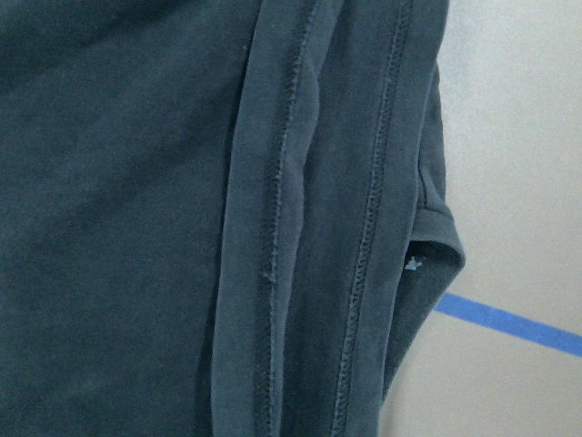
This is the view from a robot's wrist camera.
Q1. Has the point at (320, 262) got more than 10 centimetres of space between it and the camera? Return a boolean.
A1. true

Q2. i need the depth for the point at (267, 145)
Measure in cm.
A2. 17

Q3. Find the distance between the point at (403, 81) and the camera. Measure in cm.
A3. 19

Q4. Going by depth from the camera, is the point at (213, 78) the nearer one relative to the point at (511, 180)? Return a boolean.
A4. true

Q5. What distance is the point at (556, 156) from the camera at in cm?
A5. 21

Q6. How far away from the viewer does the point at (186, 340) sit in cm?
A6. 16

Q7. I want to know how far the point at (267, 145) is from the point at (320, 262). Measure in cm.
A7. 5

